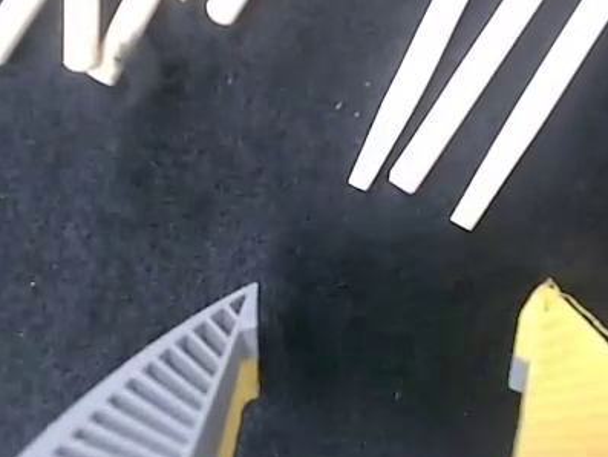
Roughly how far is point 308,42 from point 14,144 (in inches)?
2.36

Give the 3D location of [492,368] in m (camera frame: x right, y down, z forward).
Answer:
(0.037, 0.027, 0.138)

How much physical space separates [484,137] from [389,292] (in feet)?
0.114

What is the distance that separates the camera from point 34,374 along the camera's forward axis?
0.462 ft

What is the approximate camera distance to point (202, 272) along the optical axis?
0.448ft

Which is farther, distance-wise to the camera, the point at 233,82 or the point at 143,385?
the point at 233,82

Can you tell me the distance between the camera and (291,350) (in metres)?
0.138

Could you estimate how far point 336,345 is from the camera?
13.8 centimetres

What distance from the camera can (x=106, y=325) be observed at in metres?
0.139

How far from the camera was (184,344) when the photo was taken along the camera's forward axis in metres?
0.112

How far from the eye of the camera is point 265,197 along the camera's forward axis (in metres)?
0.134

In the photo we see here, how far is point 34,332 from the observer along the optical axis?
140 millimetres

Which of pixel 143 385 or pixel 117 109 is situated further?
pixel 117 109

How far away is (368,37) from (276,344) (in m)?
0.062

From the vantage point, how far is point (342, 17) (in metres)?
0.129

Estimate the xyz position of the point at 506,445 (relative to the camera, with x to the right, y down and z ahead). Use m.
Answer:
(0.040, 0.043, 0.140)

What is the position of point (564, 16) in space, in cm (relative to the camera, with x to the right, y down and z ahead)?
(4.8, -3.9, 12.7)

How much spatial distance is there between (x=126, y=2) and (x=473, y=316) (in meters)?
0.088

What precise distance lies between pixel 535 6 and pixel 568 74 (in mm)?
14

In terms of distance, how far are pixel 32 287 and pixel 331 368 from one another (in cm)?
6.1
